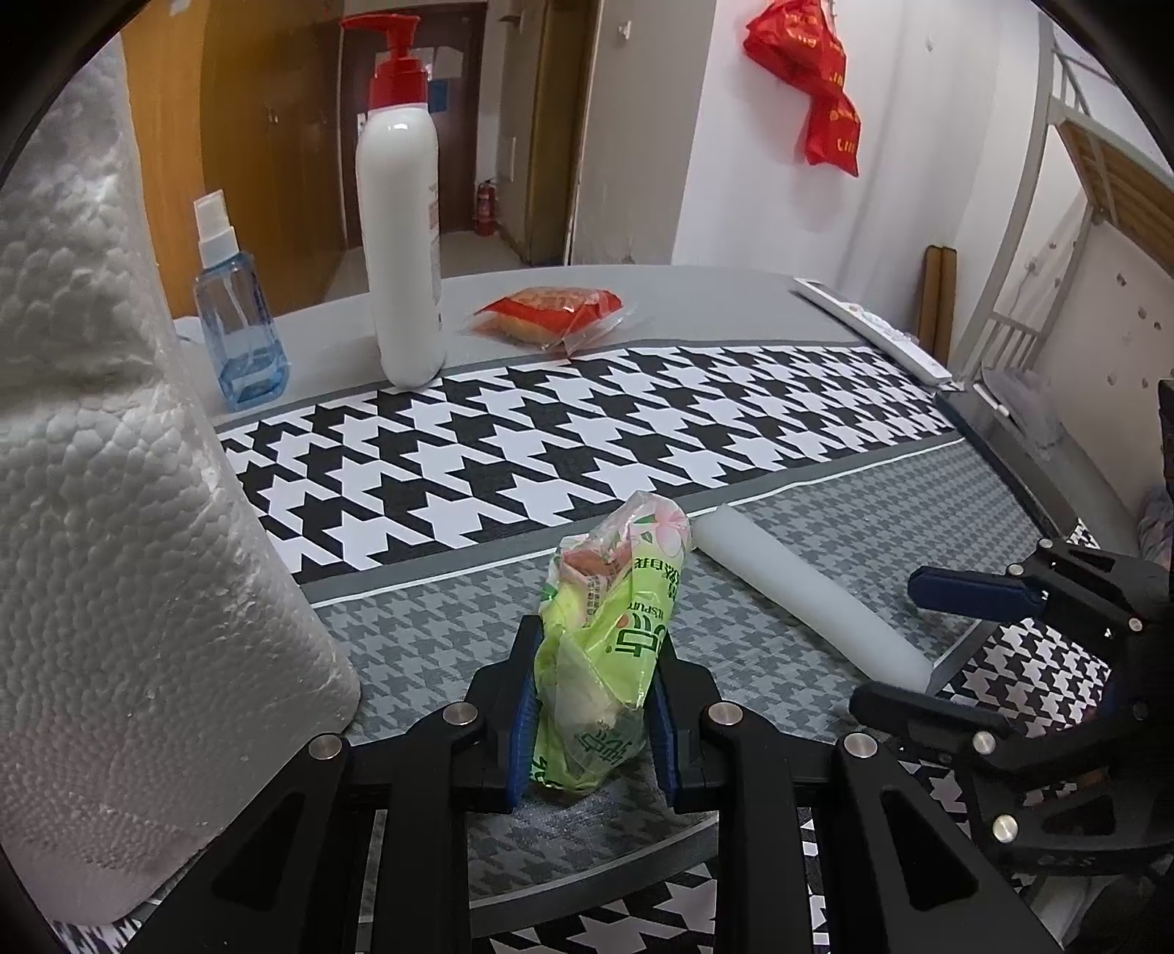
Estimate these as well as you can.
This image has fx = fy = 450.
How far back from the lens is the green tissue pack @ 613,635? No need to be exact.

roughly 4 in

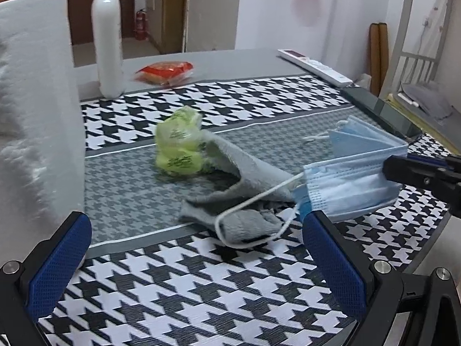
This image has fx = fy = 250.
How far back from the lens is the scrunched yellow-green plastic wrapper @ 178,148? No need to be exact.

roughly 8 in

